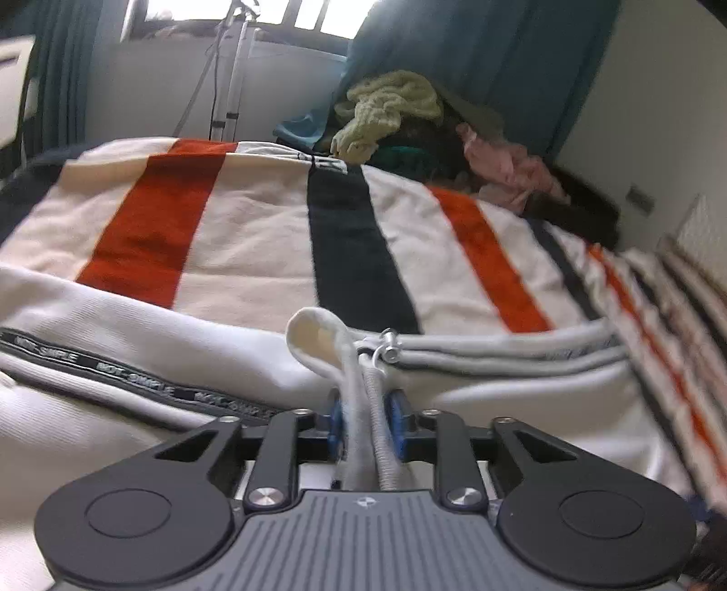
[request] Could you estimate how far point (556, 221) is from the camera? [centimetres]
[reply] 115.9 centimetres.
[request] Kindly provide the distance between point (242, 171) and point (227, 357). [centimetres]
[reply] They're about 29.2 centimetres apart.
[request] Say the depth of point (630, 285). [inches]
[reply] The camera is 25.0 inches from point (630, 285).
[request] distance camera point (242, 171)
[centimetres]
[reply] Approximately 36.5 centimetres.
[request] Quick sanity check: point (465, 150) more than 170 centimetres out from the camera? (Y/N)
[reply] N
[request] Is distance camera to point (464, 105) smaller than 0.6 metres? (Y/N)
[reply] N
